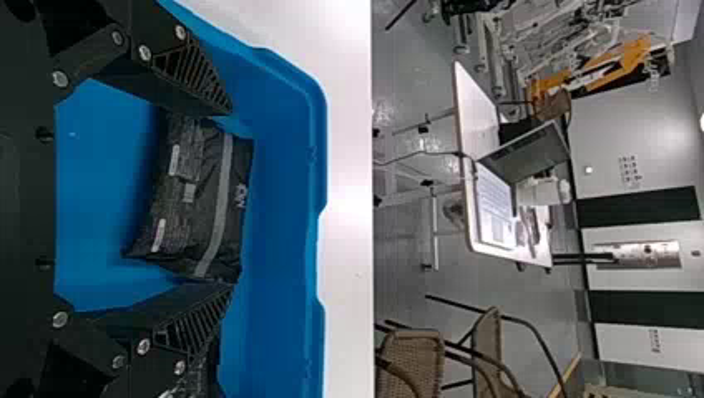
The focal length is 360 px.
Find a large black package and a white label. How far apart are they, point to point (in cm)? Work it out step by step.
Large black package: at (190, 239), depth ≈ 27.5 cm
White label: at (161, 221), depth ≈ 25.9 cm
Offset across the image ≈ 2.0 cm
Depth offset = 27.5 - 25.9 = 1.6 cm
Straight-line distance = sqrt(offset across the image^2 + depth offset^2) = sqrt(2.0^2 + 1.6^2) = 2.6 cm
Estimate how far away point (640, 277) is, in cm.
815.1
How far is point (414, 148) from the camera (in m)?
2.39
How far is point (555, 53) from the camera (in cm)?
469.5
